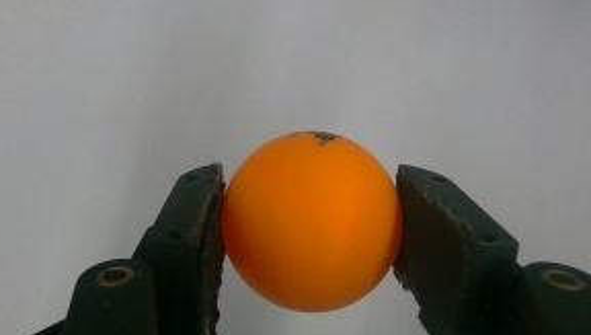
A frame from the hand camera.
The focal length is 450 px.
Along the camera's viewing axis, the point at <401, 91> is 9.5 in out.
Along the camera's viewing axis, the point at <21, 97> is 10.7 in out.
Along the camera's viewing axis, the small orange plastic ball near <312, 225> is 3.0 in out.
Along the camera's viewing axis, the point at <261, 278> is 3.2 in out.
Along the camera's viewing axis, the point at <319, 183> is 3.1 in out.
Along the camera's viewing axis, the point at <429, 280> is 3.1 in out.
